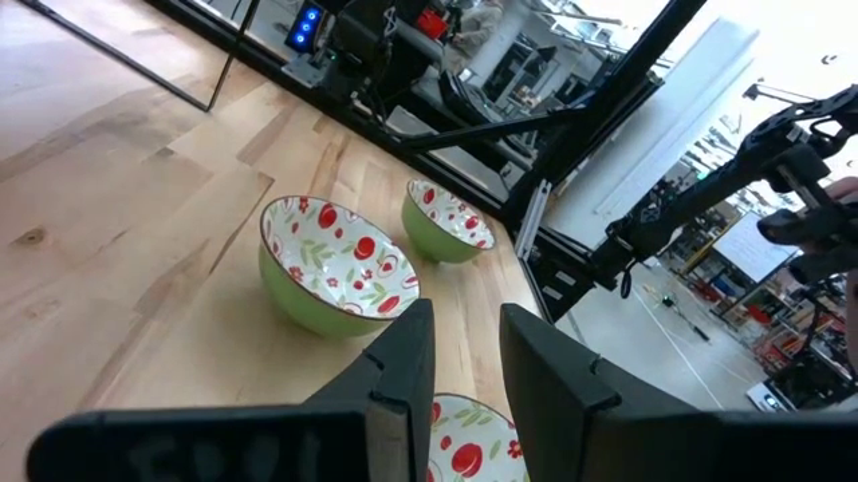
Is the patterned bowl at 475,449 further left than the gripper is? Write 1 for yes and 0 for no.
0
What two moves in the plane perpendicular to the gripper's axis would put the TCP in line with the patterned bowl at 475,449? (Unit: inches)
right 0.6 in, down 5.6 in
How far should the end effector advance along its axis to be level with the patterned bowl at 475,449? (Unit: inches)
4.0 in
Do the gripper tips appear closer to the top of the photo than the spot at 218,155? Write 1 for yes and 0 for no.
0
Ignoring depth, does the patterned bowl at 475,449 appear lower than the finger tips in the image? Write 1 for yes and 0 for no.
1
